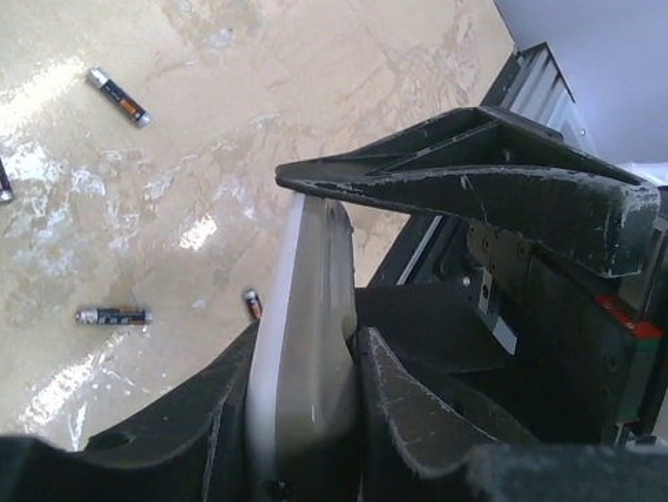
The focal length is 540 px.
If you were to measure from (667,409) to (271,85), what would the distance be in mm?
353

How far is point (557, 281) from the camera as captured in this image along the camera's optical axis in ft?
0.533

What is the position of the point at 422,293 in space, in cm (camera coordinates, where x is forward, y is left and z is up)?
(22.5, -3.7, -1.8)

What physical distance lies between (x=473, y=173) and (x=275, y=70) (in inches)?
12.09

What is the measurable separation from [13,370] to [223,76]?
0.234 meters

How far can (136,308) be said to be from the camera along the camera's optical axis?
335 mm

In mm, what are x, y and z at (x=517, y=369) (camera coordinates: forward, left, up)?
(183, -63, -41)

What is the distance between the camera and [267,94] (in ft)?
1.355

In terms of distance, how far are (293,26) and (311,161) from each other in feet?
0.933

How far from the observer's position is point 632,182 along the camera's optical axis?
12.1cm

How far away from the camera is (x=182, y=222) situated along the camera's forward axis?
36.0 cm

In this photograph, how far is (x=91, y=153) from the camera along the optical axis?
32.5cm

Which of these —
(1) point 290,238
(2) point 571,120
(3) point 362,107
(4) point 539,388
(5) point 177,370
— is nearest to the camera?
(1) point 290,238

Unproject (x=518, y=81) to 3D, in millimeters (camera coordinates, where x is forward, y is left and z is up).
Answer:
(676, -237, 217)

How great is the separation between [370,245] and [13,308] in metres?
0.278

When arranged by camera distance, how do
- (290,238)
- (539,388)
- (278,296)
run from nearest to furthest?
1. (278,296)
2. (290,238)
3. (539,388)

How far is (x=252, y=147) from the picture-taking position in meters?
0.401

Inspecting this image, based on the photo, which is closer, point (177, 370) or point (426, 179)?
point (426, 179)

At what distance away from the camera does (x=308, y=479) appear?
0.308 feet

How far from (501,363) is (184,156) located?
0.262 metres

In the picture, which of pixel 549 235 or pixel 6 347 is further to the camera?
pixel 6 347

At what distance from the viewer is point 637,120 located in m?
0.712

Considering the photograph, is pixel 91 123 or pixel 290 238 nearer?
pixel 290 238
